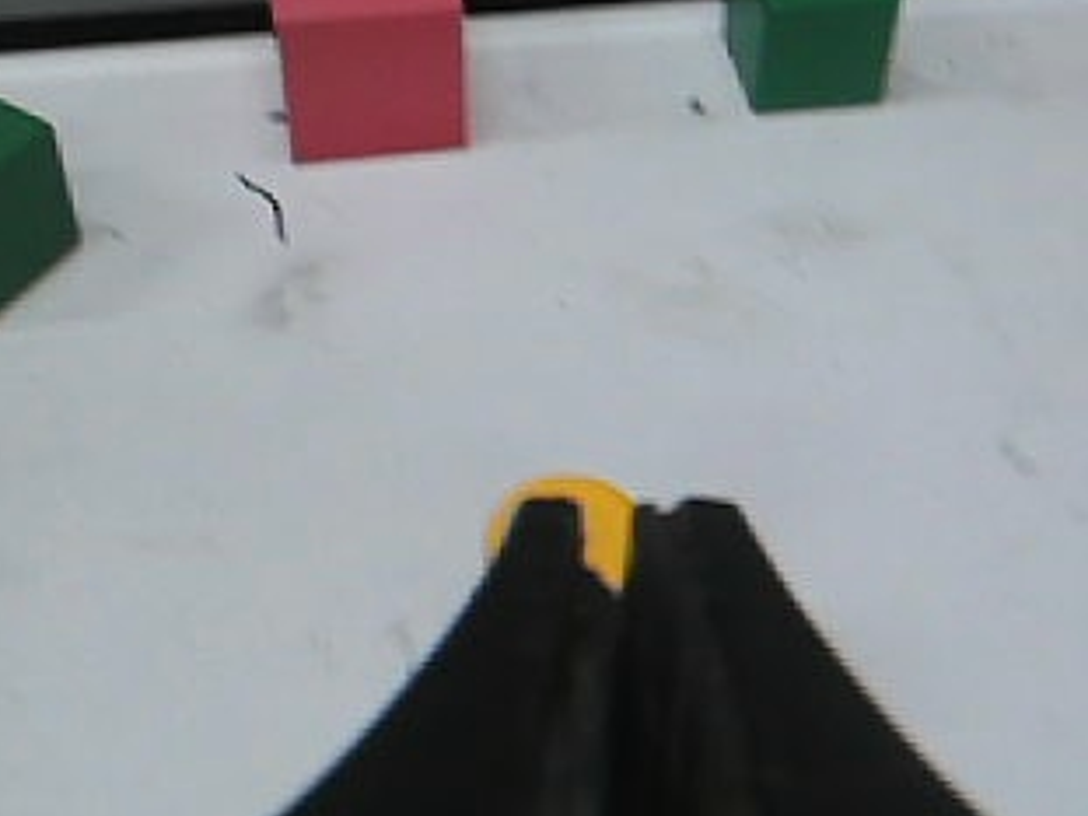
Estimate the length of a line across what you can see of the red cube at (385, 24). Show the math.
Real size ~ 5.6 cm
Endpoints: (277, 35), (458, 18)
Size in the image = sqrt((458 - 277)**2 + (35 - 18)**2) = 182 px
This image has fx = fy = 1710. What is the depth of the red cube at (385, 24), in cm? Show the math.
Distance from the camera = focal length * real size / size in the image = 1710 * 5.6 / 182 = 52.6 cm
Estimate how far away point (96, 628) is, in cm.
44.3
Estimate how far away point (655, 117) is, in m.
0.60
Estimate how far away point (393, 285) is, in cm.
53.6
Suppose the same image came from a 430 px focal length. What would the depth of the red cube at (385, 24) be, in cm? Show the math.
Distance from the camera = focal length * real size / size in the image = 430 * 5.6 / 182 = 13.2 cm
